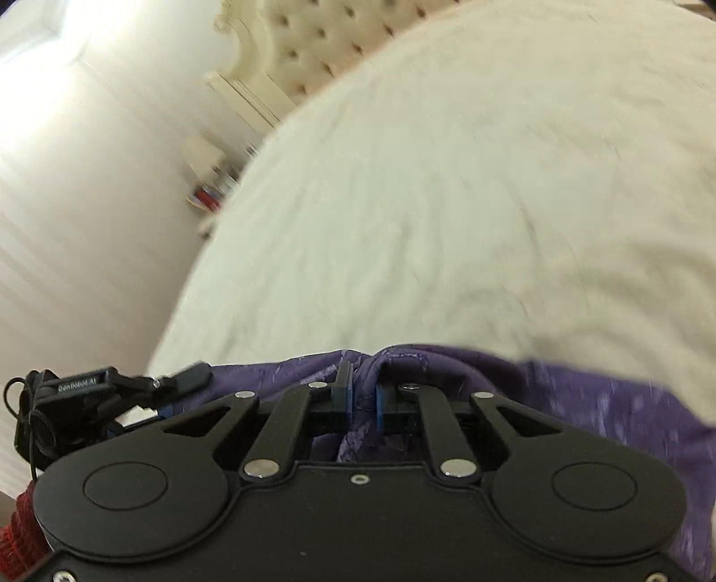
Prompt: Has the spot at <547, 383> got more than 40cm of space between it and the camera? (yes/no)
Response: no

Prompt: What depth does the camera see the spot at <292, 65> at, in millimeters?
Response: 1059mm.

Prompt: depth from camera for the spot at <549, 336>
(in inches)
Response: Looks like 8in.

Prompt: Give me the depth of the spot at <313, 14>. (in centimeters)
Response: It's about 87cm away.

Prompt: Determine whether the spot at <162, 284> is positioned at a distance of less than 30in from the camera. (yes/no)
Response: no

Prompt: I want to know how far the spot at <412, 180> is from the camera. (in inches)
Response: The camera is 17in from the spot at <412, 180>.

